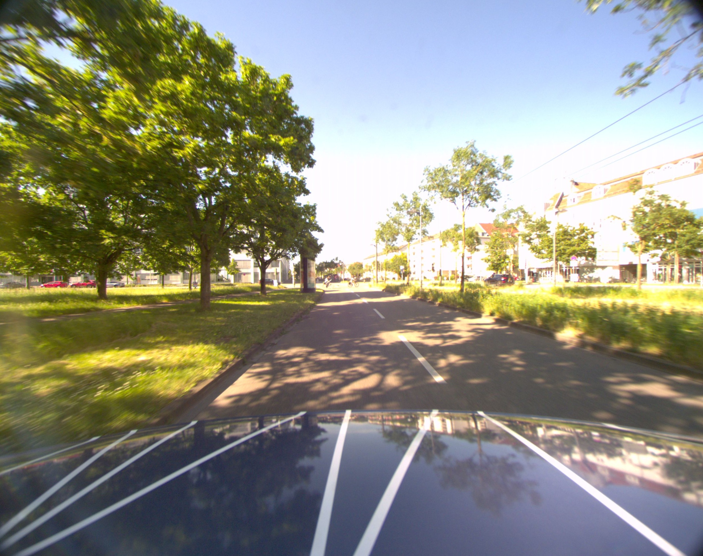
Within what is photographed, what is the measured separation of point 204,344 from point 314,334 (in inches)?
115

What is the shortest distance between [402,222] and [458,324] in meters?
17.0

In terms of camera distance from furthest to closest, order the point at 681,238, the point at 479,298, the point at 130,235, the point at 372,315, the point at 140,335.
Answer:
1. the point at 681,238
2. the point at 372,315
3. the point at 479,298
4. the point at 130,235
5. the point at 140,335

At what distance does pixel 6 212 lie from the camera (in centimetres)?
854

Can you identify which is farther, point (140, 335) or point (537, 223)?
point (537, 223)

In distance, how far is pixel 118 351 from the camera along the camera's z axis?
5.33m

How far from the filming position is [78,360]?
4755 millimetres

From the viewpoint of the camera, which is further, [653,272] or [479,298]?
[653,272]

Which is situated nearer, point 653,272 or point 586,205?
point 653,272

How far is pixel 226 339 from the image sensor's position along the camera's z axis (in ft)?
20.9

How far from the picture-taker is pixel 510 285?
77.1 feet

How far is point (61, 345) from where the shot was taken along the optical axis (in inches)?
196

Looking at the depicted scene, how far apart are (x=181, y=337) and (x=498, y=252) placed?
177 feet

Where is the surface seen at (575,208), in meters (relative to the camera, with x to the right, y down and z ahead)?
(39.95, -12.39, 46.65)

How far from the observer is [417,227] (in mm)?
20766

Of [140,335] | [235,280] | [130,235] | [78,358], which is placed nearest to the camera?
[78,358]

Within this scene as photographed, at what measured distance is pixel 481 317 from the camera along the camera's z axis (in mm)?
8957

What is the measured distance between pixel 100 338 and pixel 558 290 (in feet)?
74.5

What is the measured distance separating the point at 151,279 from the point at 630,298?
79811 millimetres

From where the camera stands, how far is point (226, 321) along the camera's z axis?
894cm

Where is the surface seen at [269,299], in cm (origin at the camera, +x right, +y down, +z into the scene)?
(-593, 153, 1842)

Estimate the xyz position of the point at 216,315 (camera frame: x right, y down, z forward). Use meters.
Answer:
(-5.47, 1.51, 10.25)

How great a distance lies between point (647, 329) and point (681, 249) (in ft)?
105
